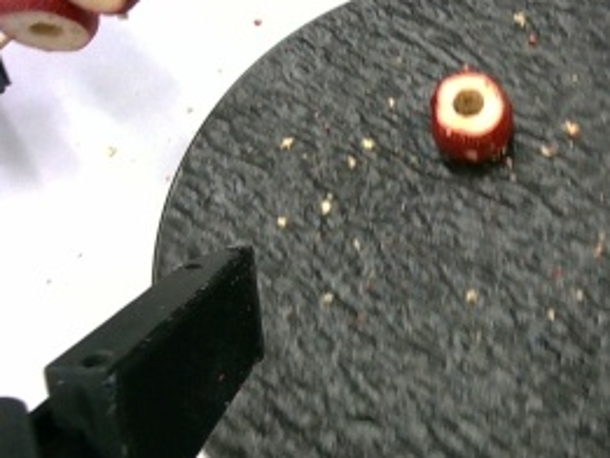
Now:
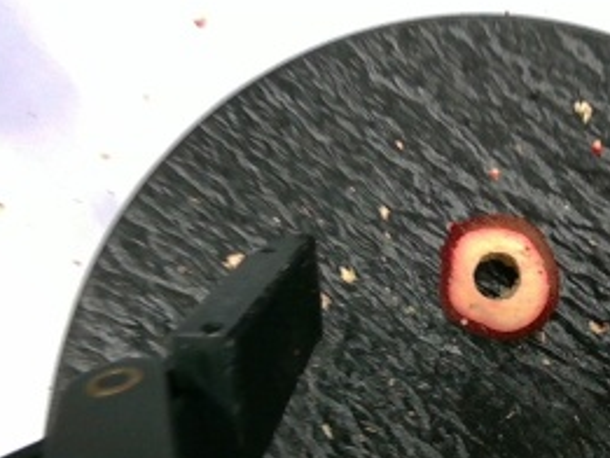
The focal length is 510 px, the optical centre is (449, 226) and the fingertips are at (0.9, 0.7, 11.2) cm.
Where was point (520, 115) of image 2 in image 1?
[477, 30]
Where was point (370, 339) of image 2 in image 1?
[383, 181]
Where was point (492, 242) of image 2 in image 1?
[463, 83]
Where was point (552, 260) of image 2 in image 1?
[508, 99]
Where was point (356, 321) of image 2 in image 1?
[373, 170]
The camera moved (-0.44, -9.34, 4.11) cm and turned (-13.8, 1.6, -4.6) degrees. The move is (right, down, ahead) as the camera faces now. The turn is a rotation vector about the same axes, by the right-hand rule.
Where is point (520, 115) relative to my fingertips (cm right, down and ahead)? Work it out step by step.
Match in image 1: (477, 30)
Lens distortion: small
Corrected for the turn = (477, 30) rotated by (13.8, -1.6, 4.6) degrees = (489, -125)
Parallax in y = -125 - 115 = -240 px
Pixels from centre = -125 - 226 = -351 px
Depth = (focal length * move down - pixels from centre * move ahead) / parallax = (510 * (-9.34) - (-351) * 4.11) / (-240) = (-4763.4 - (-1442.61)) / (-240) = -3320.79 / (-240) = 13.8 cm
Right of the camera = (x - centre x) * depth / focal length = (520 - 449) * 13.8 / 510 = 1.9 cm
Down from the camera = (y - centre y) * depth / focal length = (115 - 226) * 13.8 / 510 = -3.0 cm
Offset = (right, down, depth) - fingertips = (1.9, -3.0, 13.8) - (0.9, 0.7, 11.2) = (1.0, -3.7, 2.6) cm
Would the fingertips close on that exact spot? no
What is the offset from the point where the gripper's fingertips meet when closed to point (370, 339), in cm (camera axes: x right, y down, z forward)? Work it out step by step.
Match in image 1: (383, 181)
Lens distortion: small
Corrected for the turn = (383, 181) rotated by (13.8, -1.6, 4.6) degrees = (374, 45)
Parallax in y = 45 - 339 = -294 px
Pixels from centre = 45 - 226 = -181 px
Depth = (focal length * move down - pixels from centre * move ahead) / parallax = (510 * (-9.34) - (-181) * 4.11) / (-294) = (-4763.4 - (-743.91)) / (-294) = -4019.49 / (-294) = 13.7 cm
Right of the camera = (x - centre x) * depth / focal length = (370 - 449) * 13.7 / 510 = -2.1 cm
Down from the camera = (y - centre y) * depth / focal length = (339 - 226) * 13.7 / 510 = 3.0 cm
Offset = (right, down, depth) - fingertips = (-2.1, 3.0, 13.7) - (0.9, 0.7, 11.2) = (-3.0, 2.3, 2.5) cm
Would the fingertips close on that exact spot? no
